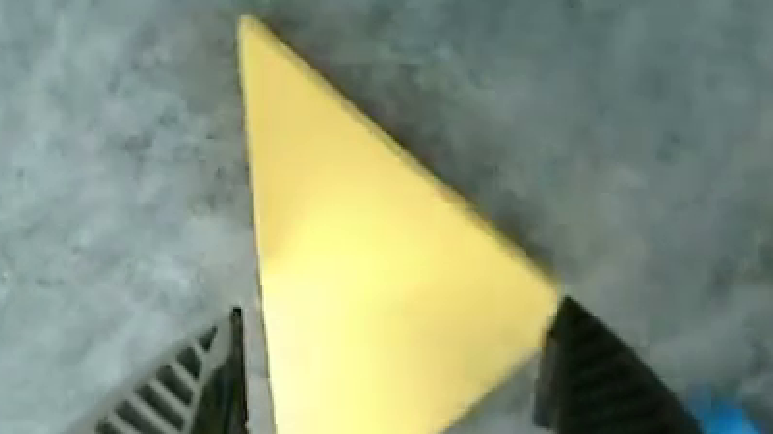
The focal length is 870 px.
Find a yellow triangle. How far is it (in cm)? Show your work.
Position in the image: (403, 309)
Opposite edges: (260, 288), (529, 261)
Span in pixels = √((529 − 260)² + (288 − 261)²) = 270 px
Physical span ≈ 4.0 cm
Depth = focal length × physical span / span in pixels = 870 × 4.0 / 270 = 12.9 cm
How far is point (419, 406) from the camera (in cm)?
13.9
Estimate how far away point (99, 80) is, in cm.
12.5
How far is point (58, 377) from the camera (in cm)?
14.6
